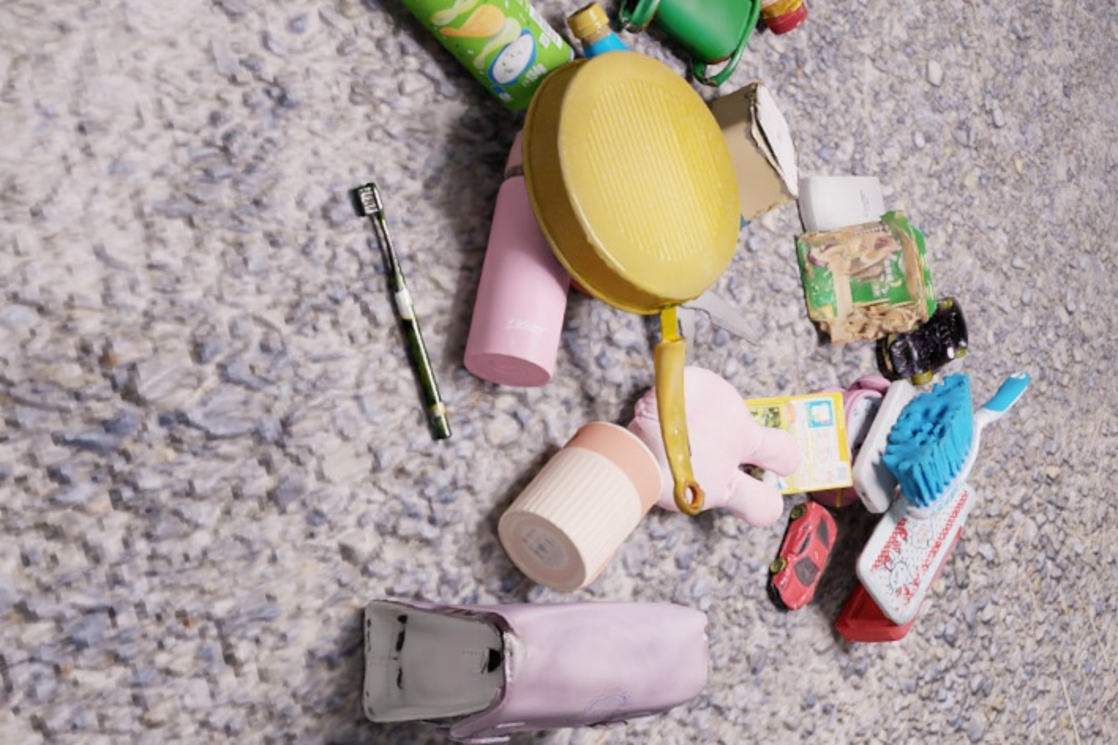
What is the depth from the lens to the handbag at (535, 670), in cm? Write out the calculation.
Opposite edges: (363, 670), (709, 674)
Real size across the view ≈ 23.6 cm
Apparent size = √((709 − 363)² + (674 − 670)²) = 346 px
Focal length ≈ 1450 px
Depth = focal length × real size / apparent size = 1450 × 23.6 / 346 = 98.9 cm
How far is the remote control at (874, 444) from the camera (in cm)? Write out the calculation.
Opposite edges: (898, 380), (871, 512)
Real size across the view ≈ 12.8 cm
Apparent size = √((898 − 871)² + (512 − 380)²) = 135 px
Depth = focal length × real size / apparent size = 1450 × 12.8 / 135 = 137.5 cm
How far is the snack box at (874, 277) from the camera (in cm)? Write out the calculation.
Opposite edges: (804, 294), (927, 264)
Real size across the view ≈ 12.5 cm
Apparent size = √((927 − 804)² + (294 − 264)²) = 127 px
Depth = focal length × real size / apparent size = 1450 × 12.5 / 127 = 142.7 cm
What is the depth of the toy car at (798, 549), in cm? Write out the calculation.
Opposite edges: (821, 504), (781, 609)
Real size across the view ≈ 10.4 cm
Apparent size = √((821 − 781)² + (609 − 504)²) = 112 px
Depth = focal length × real size / apparent size = 1450 × 10.4 / 112 = 134.6 cm
